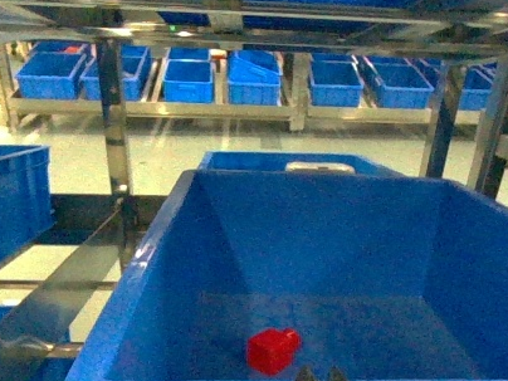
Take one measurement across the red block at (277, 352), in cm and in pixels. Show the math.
Real span ≈ 5.4 cm
Edge pixels: (245, 352), (296, 352)
Span in pixels = 296 − 245 = 51 px
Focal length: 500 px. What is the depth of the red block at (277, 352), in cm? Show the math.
Depth = focal length × real span / span in pixels = 500 × 5.4 / 51 = 52.9 cm
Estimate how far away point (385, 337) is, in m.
0.610
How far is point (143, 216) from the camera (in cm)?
106.3
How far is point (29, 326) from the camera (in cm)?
56.7
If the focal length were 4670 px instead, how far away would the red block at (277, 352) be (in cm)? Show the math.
Depth = focal length × real span / span in pixels = 4670 × 5.4 / 51 = 494.5 cm
